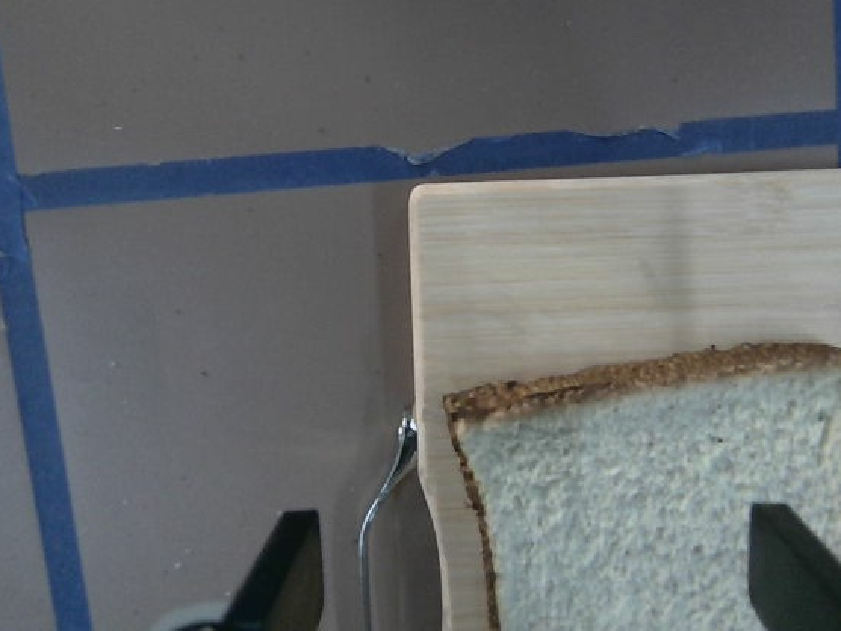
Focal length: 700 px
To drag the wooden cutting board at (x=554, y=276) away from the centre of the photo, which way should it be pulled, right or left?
right
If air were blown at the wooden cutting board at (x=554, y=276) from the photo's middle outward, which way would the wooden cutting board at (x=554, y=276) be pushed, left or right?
right
